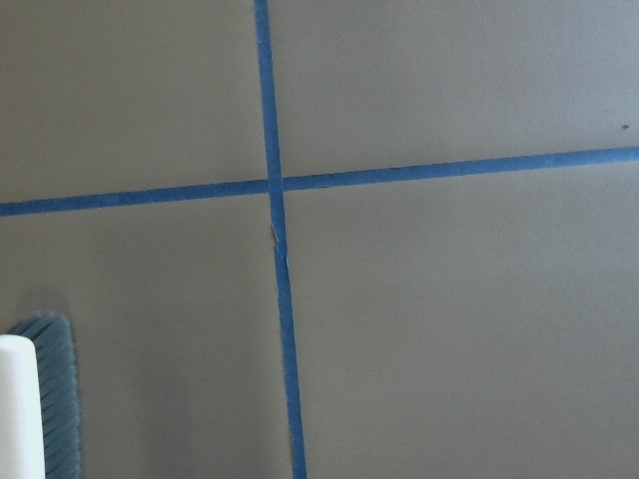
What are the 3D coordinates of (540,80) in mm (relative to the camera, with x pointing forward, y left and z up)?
(339, -162, 116)

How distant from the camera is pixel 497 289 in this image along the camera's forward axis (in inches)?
13.31

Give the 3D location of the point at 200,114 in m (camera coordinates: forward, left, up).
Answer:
(0.339, 0.089, 0.091)

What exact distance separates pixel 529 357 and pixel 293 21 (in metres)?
0.302

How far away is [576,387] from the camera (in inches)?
13.27

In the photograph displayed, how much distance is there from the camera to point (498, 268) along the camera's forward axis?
338mm

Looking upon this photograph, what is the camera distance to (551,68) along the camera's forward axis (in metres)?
0.339

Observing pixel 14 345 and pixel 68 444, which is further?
pixel 68 444

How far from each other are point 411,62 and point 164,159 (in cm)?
19.5

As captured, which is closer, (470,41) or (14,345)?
(14,345)

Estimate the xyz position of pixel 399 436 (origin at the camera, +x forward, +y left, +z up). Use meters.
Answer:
(0.337, -0.058, -0.145)

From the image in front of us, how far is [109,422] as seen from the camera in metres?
0.339

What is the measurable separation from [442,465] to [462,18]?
32.9cm

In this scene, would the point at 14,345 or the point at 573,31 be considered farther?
the point at 573,31

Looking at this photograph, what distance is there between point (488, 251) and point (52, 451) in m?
0.352

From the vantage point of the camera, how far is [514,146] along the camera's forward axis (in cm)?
33.9

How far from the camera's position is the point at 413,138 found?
33.9cm

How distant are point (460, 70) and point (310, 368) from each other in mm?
246

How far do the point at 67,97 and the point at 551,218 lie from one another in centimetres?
36.7

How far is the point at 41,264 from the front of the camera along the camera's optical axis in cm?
33.9

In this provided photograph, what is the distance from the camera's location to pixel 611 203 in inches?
13.32
